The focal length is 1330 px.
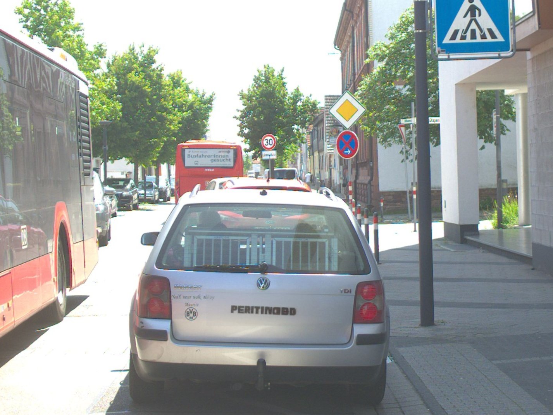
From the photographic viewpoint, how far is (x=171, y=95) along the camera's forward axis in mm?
74106

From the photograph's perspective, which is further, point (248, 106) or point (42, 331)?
point (248, 106)

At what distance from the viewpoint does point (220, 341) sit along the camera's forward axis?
8.00 metres

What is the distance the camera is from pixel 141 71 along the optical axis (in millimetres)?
73674

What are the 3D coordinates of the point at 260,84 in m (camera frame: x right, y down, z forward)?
(-0.60, -4.68, 50.84)

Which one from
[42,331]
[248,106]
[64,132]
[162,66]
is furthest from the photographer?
[162,66]

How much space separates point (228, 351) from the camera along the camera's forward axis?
802 cm

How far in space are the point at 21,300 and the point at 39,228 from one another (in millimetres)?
1279

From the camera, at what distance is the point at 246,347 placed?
7995 millimetres

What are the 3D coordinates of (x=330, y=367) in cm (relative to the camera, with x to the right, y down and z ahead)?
(32, 95, 797)

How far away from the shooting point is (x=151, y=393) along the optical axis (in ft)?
28.2

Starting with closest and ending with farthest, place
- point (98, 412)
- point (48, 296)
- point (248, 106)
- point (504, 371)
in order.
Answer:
point (98, 412) → point (504, 371) → point (48, 296) → point (248, 106)

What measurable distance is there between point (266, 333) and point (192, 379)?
1.71ft

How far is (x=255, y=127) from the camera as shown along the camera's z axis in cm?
5099

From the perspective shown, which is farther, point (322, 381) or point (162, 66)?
point (162, 66)

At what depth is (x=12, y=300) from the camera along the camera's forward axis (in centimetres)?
1059

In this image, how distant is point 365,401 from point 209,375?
1167 millimetres

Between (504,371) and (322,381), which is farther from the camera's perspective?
(504,371)

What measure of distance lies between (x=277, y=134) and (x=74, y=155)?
3390 centimetres

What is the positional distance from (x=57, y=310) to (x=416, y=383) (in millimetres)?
4670

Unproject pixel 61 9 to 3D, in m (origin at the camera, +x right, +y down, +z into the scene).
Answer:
(-8.20, -7.49, 50.67)

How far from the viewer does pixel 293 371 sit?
26.1 ft

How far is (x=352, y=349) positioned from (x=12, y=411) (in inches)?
98.1
